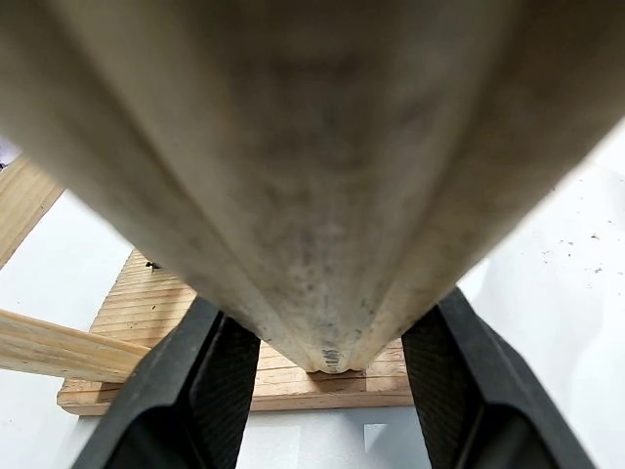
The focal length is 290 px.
what is distance of point (446,222) to the camera
Answer in cm.
Approximately 4.2 cm.

camera distance: point (184,331) less than point (369,418)?
Yep.

Is point (86,351) more than 7.3 cm from where the picture was taken?
Yep.

Depth estimate for point (411,117), please. Answer in cm.
Maybe 3.0 cm.

How much distance separates the camera from point (137,124), in cm?
Approximately 3.1 cm.

Need depth of point (588,151) from the camera. Answer in cm.
It's about 3.4 cm away.

Give the 3D distance separating point (137,124) and point (446,222). Answer in cm.
Around 4.0 cm, point to point.

